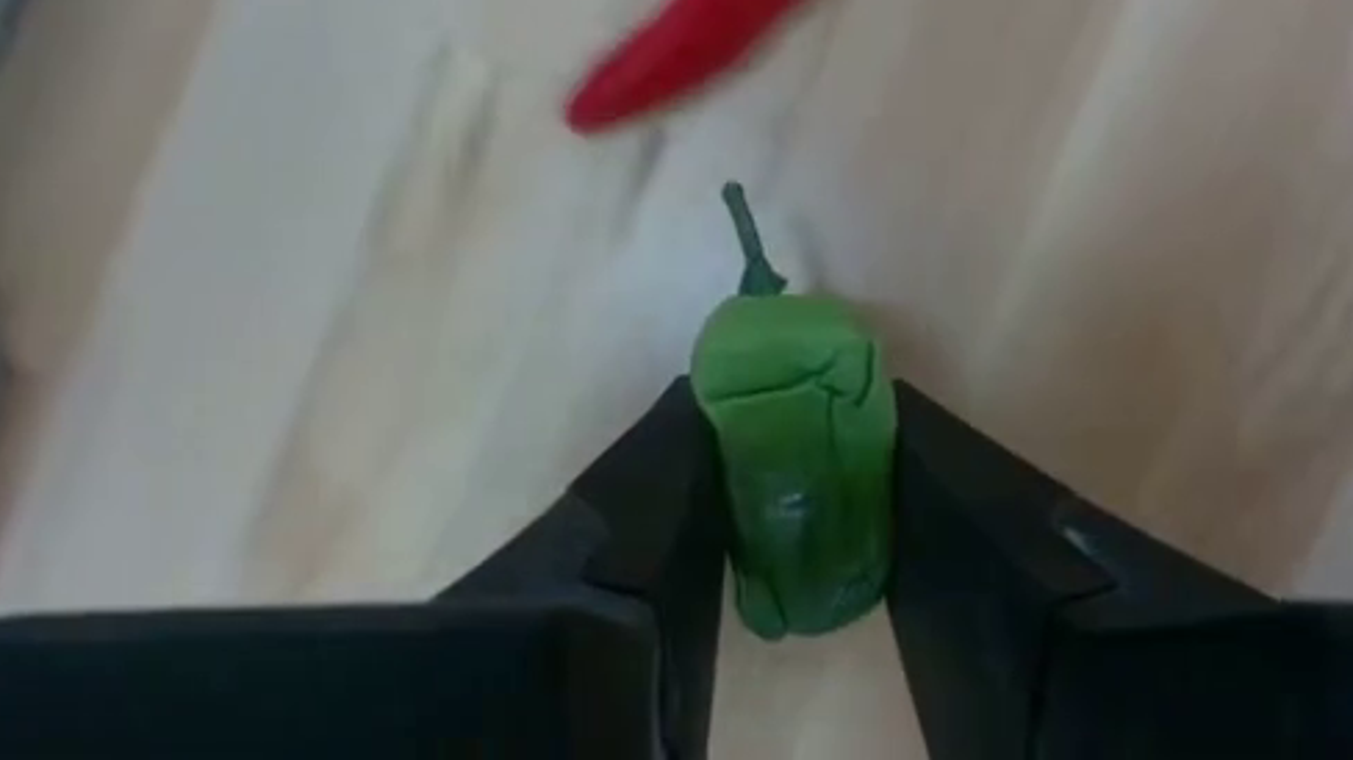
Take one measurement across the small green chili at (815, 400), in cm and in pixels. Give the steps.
True span ~ 1.9 cm
Edge pixels: (709, 422), (891, 385)
Apparent span = sqrt((891 - 709)**2 + (422 - 385)**2) = 186 px
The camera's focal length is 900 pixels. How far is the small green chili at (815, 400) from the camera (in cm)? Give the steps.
Distance from the camera = focal length * true span / apparent span = 900 * 1.9 / 186 = 9.2 cm
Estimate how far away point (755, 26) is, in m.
0.119
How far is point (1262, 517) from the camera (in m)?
0.103
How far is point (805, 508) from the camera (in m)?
0.090
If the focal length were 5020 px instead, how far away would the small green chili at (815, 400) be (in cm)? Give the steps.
Distance from the camera = focal length * true span / apparent span = 5020 * 1.9 / 186 = 51.3 cm
